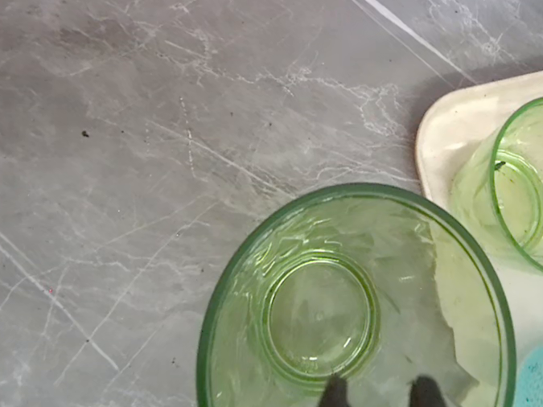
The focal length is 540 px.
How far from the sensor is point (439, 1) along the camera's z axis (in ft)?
0.999

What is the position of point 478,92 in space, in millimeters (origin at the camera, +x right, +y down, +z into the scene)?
(116, -58, 284)

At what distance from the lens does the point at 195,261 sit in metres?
0.289

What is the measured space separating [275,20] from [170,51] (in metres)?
0.059

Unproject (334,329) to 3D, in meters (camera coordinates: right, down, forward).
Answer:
(0.034, 0.057, 0.283)

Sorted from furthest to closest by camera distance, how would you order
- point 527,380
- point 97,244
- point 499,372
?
point 97,244 > point 527,380 > point 499,372

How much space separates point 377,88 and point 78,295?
17.6 centimetres

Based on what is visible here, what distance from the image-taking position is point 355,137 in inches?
11.63

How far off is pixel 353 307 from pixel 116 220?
0.405ft

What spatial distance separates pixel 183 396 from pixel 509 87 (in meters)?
0.223

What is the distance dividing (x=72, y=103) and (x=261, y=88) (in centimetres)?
9.4

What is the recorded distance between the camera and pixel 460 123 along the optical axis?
29.0 centimetres

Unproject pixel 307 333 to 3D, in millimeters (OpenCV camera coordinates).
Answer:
(21, 58, 284)

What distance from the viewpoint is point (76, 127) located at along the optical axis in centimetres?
29.7

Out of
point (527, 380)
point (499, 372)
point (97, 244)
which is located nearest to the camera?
point (499, 372)

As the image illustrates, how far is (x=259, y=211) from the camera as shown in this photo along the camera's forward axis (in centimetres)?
29.1

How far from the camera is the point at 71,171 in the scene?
29.4 cm

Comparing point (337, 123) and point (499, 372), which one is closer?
point (499, 372)

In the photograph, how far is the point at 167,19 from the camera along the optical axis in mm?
303

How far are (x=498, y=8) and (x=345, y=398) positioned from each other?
0.932 feet

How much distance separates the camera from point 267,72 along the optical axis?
0.300m

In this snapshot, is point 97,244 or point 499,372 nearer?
point 499,372

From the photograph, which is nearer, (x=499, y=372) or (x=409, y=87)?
(x=499, y=372)
